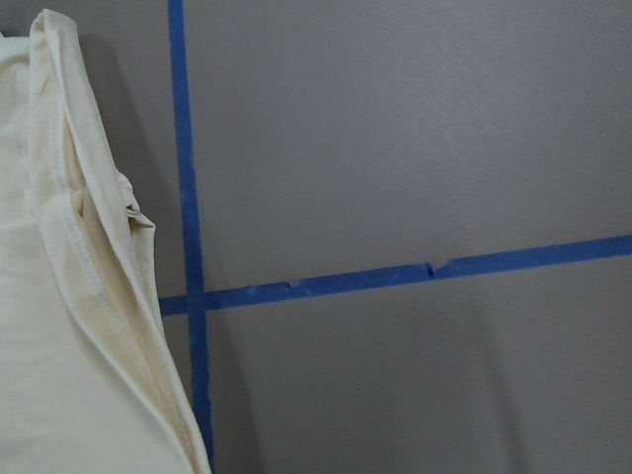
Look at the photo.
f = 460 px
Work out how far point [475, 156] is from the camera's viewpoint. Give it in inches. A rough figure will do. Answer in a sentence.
The camera is separated from point [475, 156] by 10 inches.

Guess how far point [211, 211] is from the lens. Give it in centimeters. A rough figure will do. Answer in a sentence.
From the viewpoint of this photo, point [211, 211] is 26 centimeters away.

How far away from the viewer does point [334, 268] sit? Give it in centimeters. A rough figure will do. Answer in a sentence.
In camera coordinates, point [334, 268] has a depth of 25 centimeters.

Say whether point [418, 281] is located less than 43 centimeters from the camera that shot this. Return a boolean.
true

